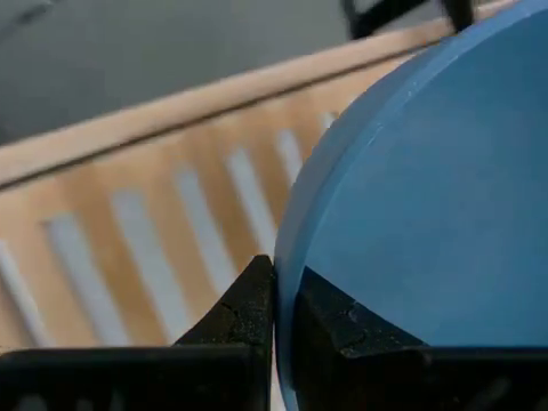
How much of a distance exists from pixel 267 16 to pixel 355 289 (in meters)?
0.96

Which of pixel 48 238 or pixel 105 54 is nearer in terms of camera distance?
pixel 48 238

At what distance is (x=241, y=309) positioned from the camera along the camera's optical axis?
7.1 centimetres

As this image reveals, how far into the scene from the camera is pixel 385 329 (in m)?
0.07

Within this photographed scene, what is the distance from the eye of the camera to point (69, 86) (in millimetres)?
744

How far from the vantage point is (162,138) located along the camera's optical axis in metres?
0.15

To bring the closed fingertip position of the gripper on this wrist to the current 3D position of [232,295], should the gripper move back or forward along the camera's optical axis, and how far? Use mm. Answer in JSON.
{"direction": "back", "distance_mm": 32}

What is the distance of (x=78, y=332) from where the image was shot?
0.450 feet

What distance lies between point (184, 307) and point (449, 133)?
0.12 metres

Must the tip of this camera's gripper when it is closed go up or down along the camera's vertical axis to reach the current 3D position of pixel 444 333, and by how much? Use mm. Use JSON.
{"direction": "down", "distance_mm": 26}

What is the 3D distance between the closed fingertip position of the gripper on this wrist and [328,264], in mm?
16

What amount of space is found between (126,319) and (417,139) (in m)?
0.13

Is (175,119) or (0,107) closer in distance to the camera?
(175,119)

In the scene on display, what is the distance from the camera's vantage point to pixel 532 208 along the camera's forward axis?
0.14m

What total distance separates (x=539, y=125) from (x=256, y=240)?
0.11 meters

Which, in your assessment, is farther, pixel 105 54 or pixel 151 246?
pixel 105 54

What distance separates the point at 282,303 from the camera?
0.280 feet

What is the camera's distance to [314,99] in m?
0.19

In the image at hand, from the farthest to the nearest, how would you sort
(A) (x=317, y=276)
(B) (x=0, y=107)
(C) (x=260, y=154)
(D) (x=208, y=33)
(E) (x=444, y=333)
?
1. (D) (x=208, y=33)
2. (B) (x=0, y=107)
3. (C) (x=260, y=154)
4. (E) (x=444, y=333)
5. (A) (x=317, y=276)

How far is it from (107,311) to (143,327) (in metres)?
0.02

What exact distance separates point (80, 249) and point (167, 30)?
32.42 inches

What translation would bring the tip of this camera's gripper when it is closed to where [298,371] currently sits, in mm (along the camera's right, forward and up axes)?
(5, -28, -17)

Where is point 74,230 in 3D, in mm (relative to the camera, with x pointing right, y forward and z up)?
(-77, 137, -10)

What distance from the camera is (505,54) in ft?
0.34

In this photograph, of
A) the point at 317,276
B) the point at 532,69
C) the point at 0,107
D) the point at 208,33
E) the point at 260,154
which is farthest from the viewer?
the point at 208,33

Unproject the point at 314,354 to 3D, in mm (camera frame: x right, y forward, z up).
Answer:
(8, 71, -28)

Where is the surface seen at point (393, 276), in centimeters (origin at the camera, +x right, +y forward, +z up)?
(4.0, 12.7, -2.4)
